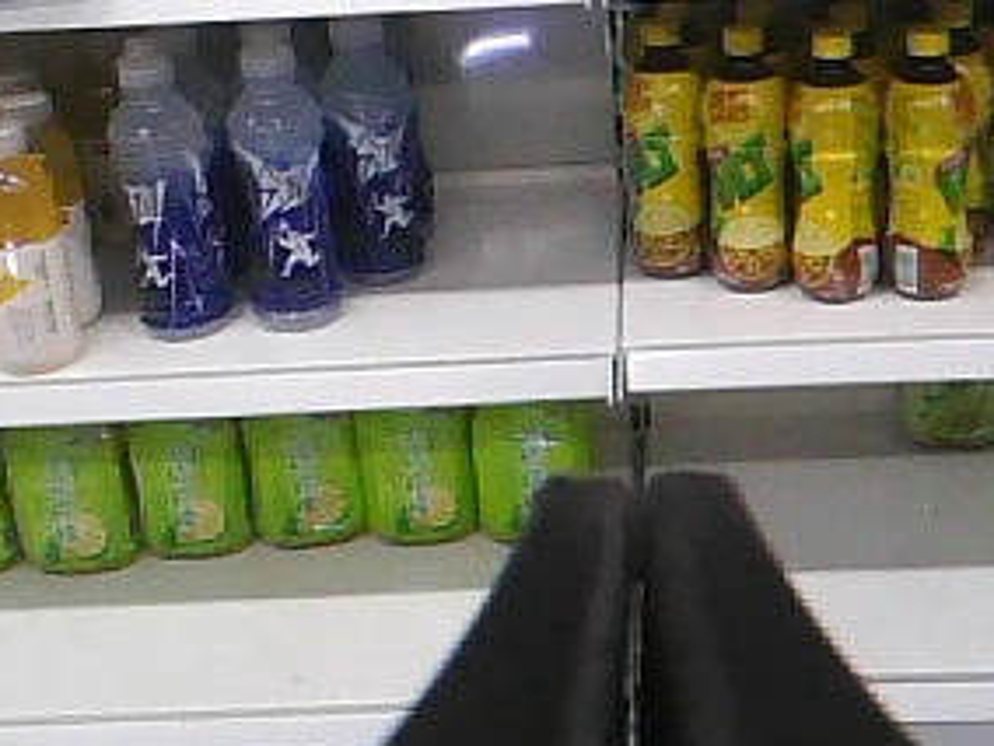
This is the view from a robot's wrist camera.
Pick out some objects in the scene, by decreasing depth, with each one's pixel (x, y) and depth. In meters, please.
- green can: [302, 471], 1.470 m
- green can: [418, 478], 1.469 m
- green can: [190, 478], 1.464 m
- green can: [71, 499], 1.451 m
- green can: [516, 450], 1.446 m

